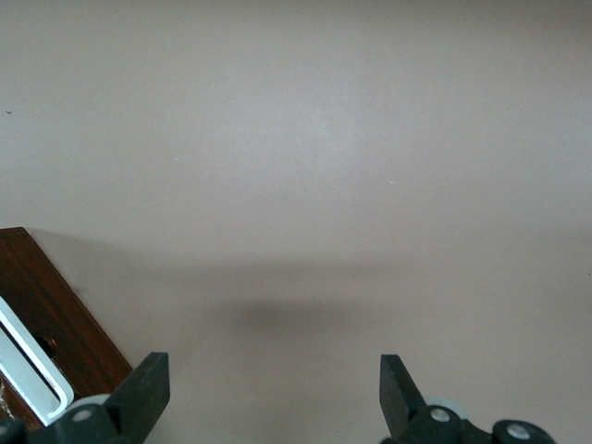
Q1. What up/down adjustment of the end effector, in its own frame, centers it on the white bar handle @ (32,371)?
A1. down 6.2 inches

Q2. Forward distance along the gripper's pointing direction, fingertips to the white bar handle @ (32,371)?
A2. 9.2 inches

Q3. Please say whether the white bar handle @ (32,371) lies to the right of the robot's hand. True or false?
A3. false

